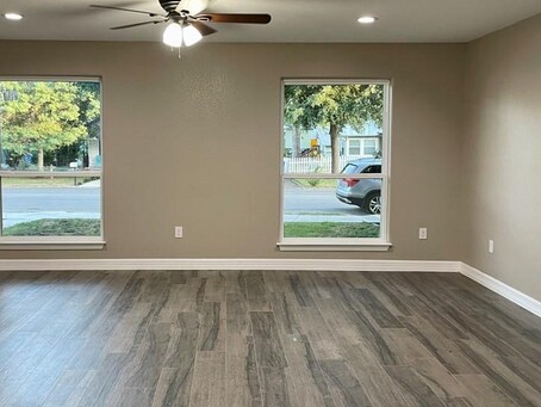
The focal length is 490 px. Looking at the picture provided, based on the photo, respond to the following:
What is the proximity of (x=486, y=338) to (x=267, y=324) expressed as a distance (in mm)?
1587

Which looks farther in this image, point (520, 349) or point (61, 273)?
point (61, 273)

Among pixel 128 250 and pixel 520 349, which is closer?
pixel 520 349

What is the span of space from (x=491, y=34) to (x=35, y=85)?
480 centimetres

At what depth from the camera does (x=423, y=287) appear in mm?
5020

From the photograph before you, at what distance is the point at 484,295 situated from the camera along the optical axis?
4.80 meters

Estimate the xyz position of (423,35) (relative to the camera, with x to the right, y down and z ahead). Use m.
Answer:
(1.54, -1.70, 5.01)

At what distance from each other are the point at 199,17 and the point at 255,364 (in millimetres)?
2313

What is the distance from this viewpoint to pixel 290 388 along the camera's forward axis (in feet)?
9.28

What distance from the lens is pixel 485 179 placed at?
511cm

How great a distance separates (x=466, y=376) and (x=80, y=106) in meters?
4.45

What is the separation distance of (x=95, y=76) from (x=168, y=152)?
1.15 meters

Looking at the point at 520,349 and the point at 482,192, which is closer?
the point at 520,349

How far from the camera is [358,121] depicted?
5.60 metres

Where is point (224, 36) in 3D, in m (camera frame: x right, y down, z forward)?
(-0.47, -1.70, 4.87)

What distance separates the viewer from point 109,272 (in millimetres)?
5199

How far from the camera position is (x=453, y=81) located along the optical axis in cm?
550

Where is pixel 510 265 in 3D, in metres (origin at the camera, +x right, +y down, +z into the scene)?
(2.19, 0.56, 4.72)

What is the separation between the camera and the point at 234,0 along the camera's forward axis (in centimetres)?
366

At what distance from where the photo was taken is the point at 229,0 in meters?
3.65

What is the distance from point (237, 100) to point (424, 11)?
2.09 metres
